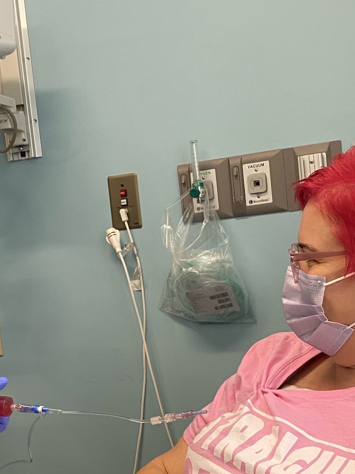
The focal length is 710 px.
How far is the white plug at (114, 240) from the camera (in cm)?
191.1
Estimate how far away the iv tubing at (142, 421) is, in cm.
137.0
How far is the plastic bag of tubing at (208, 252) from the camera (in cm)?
179.0
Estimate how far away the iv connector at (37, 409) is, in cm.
134.1
